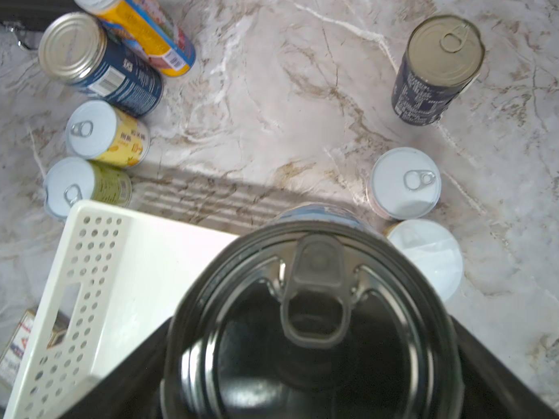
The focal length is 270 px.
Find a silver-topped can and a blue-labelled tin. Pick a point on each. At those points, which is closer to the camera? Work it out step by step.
Silver-topped can: at (443, 58), depth: about 26.9 cm
Blue-labelled tin: at (88, 60), depth: about 31.6 cm
Comparison: 26.9 < 31.6
Answer: silver-topped can
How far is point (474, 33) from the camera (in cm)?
26.9
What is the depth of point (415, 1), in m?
0.398
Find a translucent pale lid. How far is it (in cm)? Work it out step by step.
Position in the image: (93, 124)
Edge pixels: (80, 156), (102, 101)
Span in pixels = sqrt((102 - 80)^2 + (156 - 101)^2) = 59 px
Physical span: about 7.3 cm
Depth = focal length * physical span / span in pixels = 270 * 7.3 / 59 = 33.4 cm
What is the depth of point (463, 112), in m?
0.362
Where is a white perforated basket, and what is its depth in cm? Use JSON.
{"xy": [130, 258], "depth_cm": 37.8}
